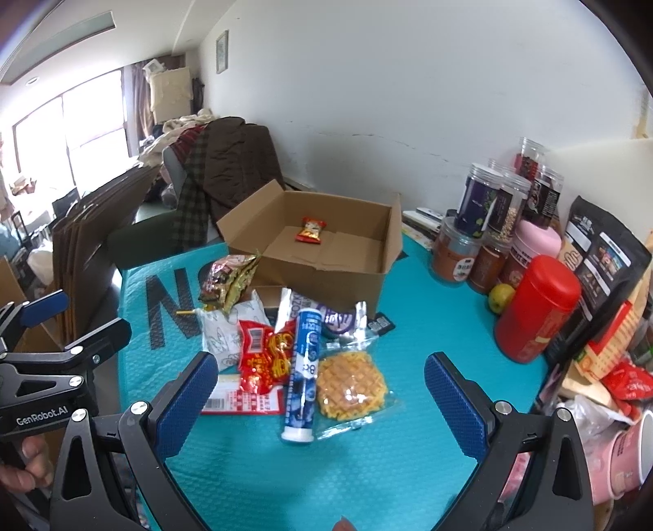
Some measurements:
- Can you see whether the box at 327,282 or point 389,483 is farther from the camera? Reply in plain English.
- Of the box at 327,282 and point 389,483, the camera is farther from the box at 327,282.
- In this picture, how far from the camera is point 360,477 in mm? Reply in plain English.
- Point 360,477 lies at roughly 196 mm from the camera.
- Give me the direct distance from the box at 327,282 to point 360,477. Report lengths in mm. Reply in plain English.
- The real-world distance between the box at 327,282 and point 360,477 is approximately 244 mm.
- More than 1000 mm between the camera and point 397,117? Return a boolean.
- False
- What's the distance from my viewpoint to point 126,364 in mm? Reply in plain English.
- The estimated depth of point 126,364 from the camera is 266 mm.
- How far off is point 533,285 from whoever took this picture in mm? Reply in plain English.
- From the viewpoint of this photo, point 533,285 is 252 mm away.
